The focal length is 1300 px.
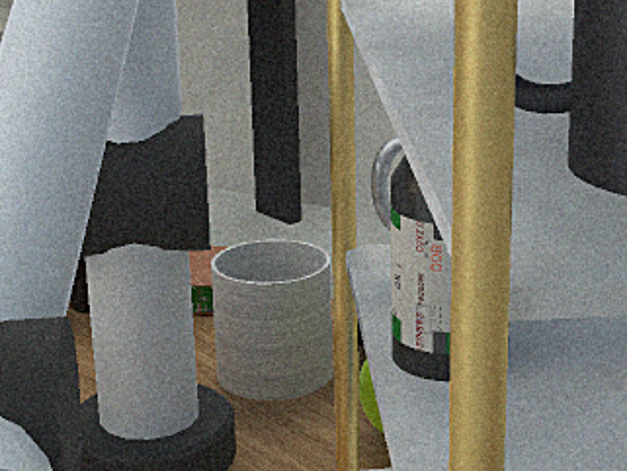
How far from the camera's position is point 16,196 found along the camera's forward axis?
0.634 m

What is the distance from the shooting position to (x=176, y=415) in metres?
0.866

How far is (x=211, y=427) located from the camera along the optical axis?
0.875 metres

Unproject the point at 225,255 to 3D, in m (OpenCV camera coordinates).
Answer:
(-0.068, 0.015, 1.013)

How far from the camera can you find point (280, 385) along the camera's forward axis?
0.979 meters

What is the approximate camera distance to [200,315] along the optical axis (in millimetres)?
1128

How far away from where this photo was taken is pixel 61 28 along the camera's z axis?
0.697m

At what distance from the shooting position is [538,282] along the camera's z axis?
1.117 ft

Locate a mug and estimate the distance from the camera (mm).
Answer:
[272,319], 959 mm

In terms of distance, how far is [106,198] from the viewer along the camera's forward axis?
0.793 meters

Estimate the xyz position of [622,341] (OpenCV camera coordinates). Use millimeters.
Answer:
(161, 55, 672)
